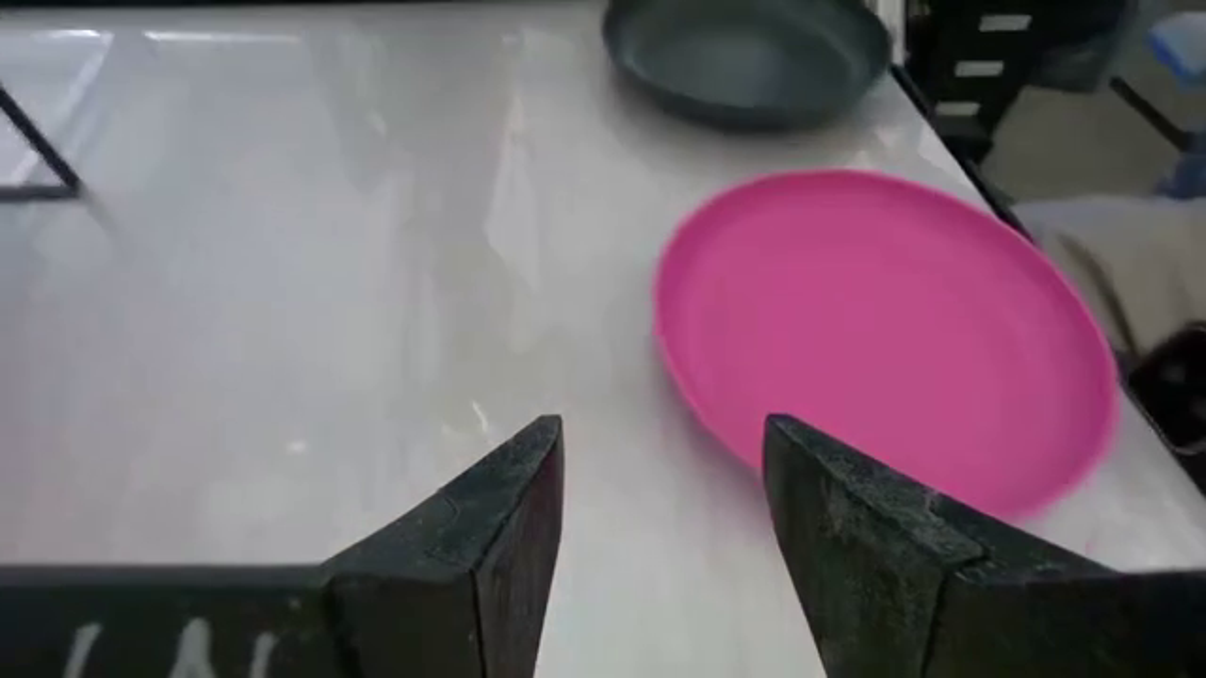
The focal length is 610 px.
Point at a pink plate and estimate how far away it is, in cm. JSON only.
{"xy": [886, 339], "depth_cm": 28.5}
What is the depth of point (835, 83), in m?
0.398
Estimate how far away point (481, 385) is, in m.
0.271
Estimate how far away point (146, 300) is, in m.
0.291
